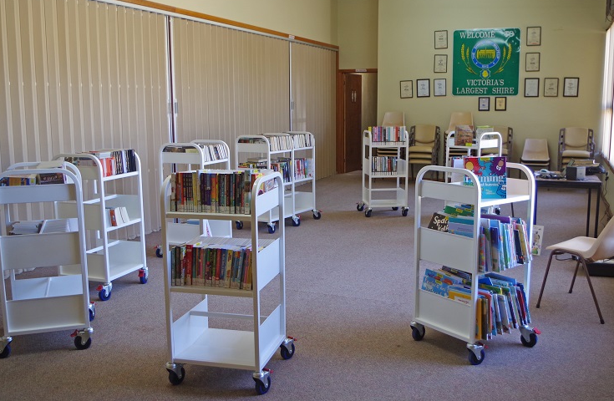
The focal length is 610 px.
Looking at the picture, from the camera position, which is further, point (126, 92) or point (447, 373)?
point (126, 92)

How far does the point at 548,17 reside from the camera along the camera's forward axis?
1188cm

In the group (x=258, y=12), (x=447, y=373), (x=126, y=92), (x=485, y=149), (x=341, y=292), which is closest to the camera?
(x=447, y=373)

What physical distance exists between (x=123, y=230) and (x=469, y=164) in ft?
15.1

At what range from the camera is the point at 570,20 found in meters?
11.8

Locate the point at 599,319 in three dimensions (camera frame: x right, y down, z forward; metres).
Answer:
(2.23, 0.91, 4.63)

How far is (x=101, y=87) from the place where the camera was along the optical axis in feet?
22.5

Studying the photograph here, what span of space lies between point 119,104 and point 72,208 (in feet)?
7.28

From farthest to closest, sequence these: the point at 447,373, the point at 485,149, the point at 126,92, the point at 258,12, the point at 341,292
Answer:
the point at 485,149
the point at 258,12
the point at 126,92
the point at 341,292
the point at 447,373

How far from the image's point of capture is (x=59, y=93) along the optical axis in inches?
248

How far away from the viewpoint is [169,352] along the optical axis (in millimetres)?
3655

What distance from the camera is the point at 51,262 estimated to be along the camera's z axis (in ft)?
13.5

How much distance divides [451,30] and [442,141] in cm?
226

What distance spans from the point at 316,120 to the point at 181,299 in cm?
809

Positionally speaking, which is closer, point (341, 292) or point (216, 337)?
point (216, 337)

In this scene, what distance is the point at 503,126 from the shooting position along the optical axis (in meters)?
12.4

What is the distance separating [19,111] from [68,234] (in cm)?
232

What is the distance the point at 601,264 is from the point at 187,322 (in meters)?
4.03

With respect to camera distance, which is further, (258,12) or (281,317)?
(258,12)

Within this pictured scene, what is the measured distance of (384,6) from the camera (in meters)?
12.7

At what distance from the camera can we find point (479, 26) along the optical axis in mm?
12246

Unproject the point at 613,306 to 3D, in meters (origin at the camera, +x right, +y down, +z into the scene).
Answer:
(2.48, 0.86, 4.91)

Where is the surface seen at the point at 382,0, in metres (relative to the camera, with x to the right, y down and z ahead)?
(1.57, -4.17, 12.72)
